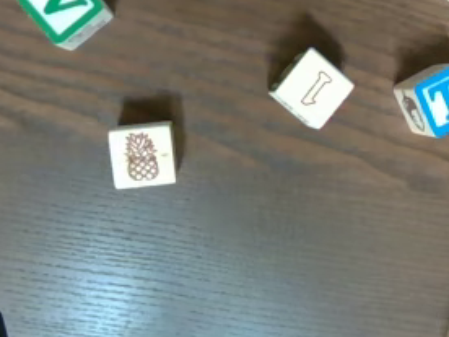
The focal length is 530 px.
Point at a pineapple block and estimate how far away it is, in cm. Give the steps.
Location: (143, 140)
Endpoints: (110, 159), (173, 152)
Apparent size = √((173 - 110)² + (159 - 152)²) = 63 px
True size ≈ 3.1 cm
Distance = focal length × true size / apparent size = 530 × 3.1 / 63 = 26.1 cm
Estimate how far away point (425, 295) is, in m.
0.322
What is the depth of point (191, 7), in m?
0.285
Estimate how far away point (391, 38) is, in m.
0.300
